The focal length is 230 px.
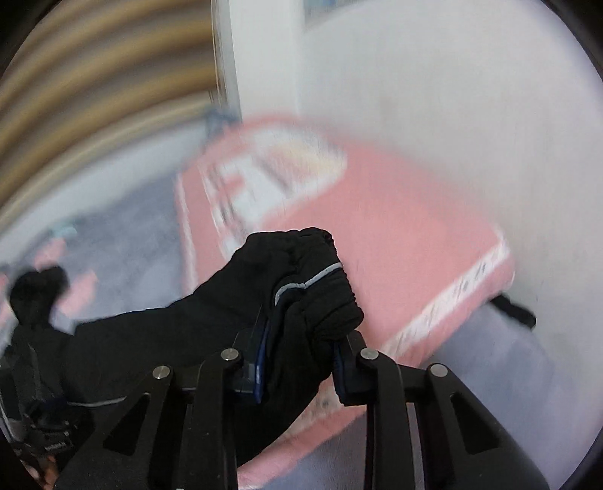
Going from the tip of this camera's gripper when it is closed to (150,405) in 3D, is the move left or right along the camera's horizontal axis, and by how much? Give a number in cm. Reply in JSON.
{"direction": "left", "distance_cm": 4.5}

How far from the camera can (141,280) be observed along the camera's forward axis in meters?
0.324

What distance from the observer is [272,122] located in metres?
0.378

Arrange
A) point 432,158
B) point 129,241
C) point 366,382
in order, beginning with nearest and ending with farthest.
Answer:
point 366,382 → point 432,158 → point 129,241

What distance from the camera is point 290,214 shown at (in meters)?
0.222

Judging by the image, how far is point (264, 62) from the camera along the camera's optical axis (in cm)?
47.5

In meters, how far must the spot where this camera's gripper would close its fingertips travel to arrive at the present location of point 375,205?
0.133

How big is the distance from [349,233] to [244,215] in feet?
0.366

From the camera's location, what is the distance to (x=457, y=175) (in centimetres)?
29.2

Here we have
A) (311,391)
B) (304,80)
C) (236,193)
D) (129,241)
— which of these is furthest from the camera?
(304,80)

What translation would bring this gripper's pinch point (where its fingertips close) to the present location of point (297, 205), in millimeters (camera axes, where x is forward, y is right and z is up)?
(97, -3, 83)

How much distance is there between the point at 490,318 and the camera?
7.04 inches

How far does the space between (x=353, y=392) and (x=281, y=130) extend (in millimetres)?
368

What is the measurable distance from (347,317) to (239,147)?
13.26 inches

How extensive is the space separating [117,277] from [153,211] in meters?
0.219

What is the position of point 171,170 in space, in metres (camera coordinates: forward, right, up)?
(0.705, -0.456, 0.295)

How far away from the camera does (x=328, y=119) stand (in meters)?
0.502

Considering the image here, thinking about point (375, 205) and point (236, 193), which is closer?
point (375, 205)

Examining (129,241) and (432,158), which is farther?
(129,241)

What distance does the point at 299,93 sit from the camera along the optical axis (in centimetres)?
54.7

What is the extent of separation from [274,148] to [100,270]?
1.400 ft

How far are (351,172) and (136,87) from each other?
2.445 feet

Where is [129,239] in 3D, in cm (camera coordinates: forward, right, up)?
(42.3, -38.3, 3.2)

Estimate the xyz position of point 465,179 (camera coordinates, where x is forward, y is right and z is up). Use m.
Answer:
(0.281, 0.254, 0.114)

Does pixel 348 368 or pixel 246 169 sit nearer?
pixel 348 368

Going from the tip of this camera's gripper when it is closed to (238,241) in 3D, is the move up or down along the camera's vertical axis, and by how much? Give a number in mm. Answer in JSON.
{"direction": "up", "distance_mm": 48}

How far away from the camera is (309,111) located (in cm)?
54.8
